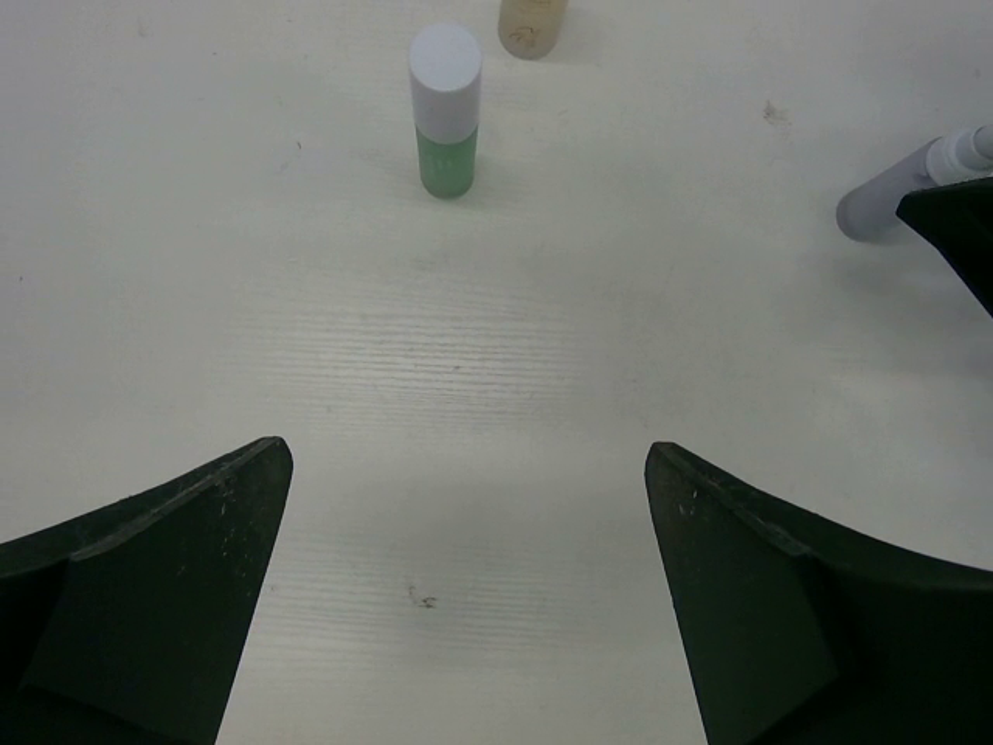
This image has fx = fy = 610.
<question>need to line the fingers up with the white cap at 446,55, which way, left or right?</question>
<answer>left</answer>
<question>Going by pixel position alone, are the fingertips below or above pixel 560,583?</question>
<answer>above</answer>
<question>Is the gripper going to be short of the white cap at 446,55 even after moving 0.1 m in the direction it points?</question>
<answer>yep</answer>
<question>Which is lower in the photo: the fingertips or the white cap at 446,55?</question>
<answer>the fingertips</answer>
